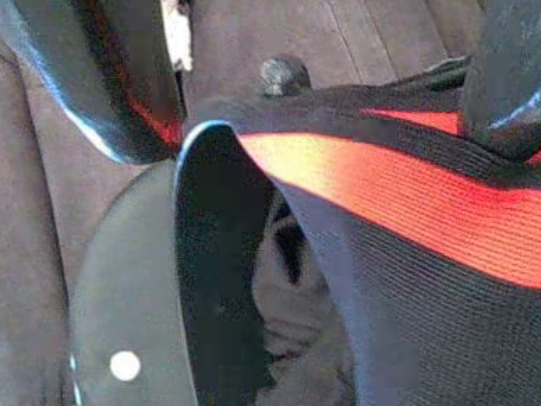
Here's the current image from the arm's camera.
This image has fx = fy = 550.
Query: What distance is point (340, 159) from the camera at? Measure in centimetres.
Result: 11.2
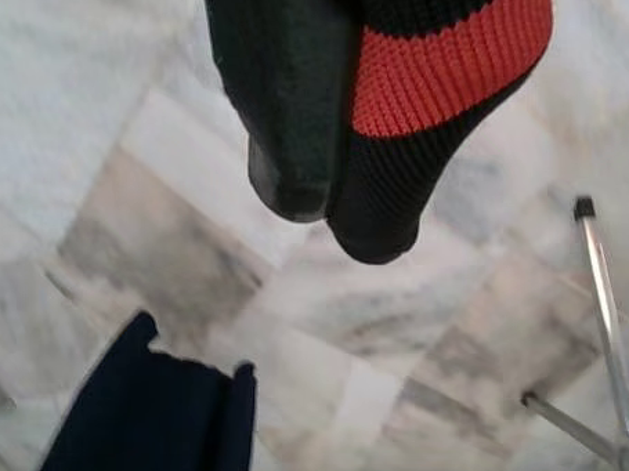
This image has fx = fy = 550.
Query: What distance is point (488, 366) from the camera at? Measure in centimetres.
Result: 100.7
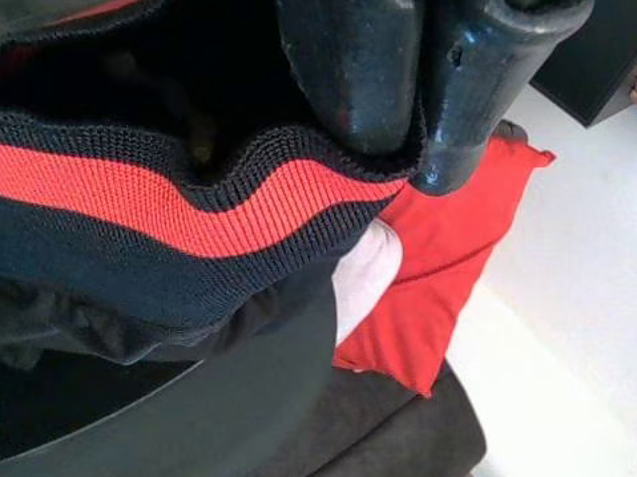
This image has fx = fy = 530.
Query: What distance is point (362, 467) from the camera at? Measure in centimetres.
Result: 97.1
